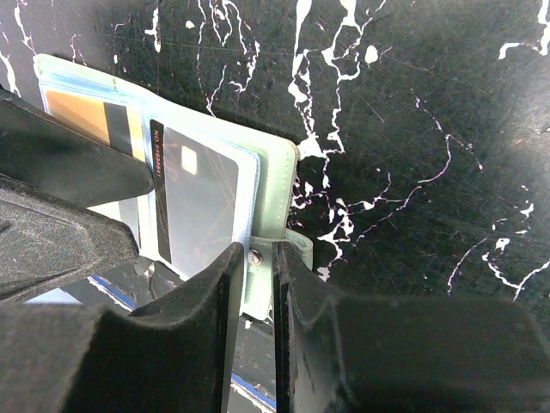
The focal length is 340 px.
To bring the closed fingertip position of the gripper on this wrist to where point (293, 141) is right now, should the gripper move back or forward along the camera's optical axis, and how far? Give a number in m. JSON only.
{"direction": "back", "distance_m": 0.020}

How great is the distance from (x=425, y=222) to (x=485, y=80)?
0.157 feet

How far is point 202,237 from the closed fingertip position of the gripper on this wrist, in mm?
35

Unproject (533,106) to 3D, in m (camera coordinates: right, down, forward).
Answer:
(0.068, -0.027, 0.089)

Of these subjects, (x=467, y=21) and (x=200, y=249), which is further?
(x=200, y=249)

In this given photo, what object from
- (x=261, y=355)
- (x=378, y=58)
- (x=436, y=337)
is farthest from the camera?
(x=261, y=355)

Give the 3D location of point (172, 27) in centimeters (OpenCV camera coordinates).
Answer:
(-4.1, -7.3, 13.4)

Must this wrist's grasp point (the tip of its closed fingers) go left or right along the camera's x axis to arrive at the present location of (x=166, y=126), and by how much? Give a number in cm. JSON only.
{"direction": "left", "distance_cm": 4.0}

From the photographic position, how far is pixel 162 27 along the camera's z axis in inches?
5.36

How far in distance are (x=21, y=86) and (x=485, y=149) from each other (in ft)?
0.828

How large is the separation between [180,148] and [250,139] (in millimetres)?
36

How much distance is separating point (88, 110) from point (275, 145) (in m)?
0.104

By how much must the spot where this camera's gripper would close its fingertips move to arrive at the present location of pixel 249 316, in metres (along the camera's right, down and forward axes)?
(-0.007, 0.045, 0.048)

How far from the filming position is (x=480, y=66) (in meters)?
0.091

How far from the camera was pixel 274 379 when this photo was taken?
21.5 centimetres

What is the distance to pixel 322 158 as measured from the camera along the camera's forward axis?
0.415ft

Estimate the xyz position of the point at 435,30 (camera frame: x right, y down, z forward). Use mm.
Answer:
(44, -49, 92)

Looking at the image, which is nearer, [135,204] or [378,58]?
[378,58]

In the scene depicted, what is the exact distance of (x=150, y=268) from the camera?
231 millimetres

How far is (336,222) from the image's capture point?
0.136m

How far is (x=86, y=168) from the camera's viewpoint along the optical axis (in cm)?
16.3

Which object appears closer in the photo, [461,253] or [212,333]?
[212,333]

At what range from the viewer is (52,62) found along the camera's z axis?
0.579 ft

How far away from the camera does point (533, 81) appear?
87 millimetres

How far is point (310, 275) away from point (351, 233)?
0.040 metres

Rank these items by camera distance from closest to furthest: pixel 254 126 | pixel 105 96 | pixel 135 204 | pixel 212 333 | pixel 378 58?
pixel 212 333 → pixel 378 58 → pixel 254 126 → pixel 105 96 → pixel 135 204

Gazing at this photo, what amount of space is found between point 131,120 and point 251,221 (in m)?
0.076
